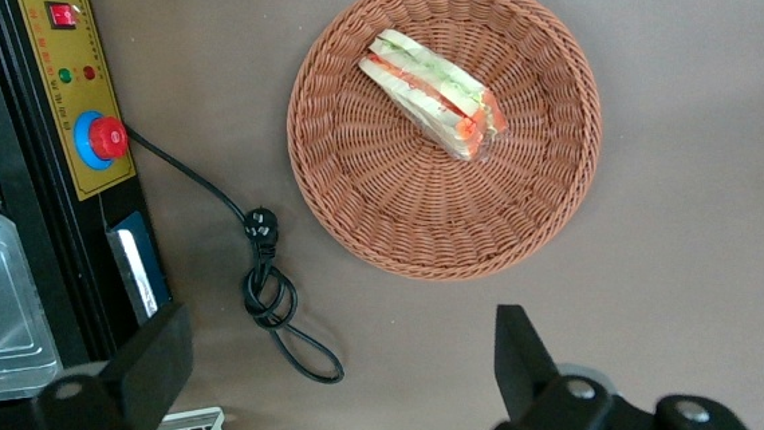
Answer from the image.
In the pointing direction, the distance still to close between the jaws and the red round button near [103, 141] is 34.0 cm.
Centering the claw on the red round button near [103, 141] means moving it 25.7 cm to the left and 0.1 cm up.
